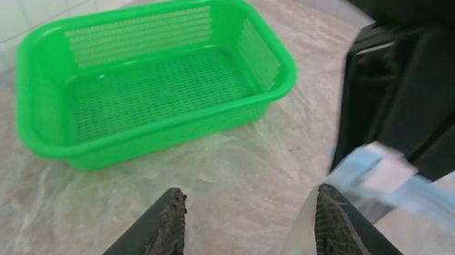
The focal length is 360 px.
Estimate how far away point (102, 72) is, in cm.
61.6
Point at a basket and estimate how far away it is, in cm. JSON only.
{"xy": [119, 86], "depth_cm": 59.8}
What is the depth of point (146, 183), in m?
0.483
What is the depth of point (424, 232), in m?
0.464
